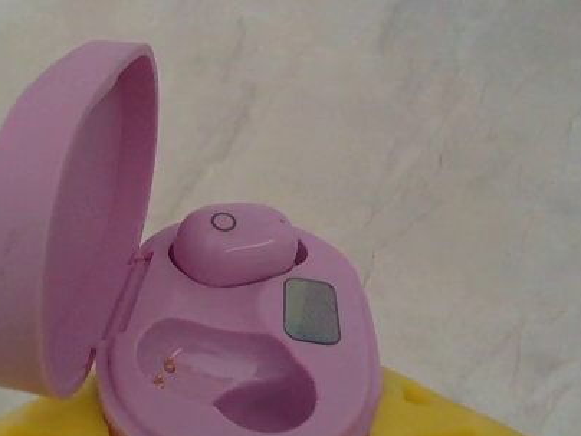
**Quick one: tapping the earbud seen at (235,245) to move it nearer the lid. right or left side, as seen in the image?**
Right.

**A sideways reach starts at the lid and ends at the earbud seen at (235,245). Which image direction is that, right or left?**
Right.

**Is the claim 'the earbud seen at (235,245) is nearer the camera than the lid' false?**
Yes.

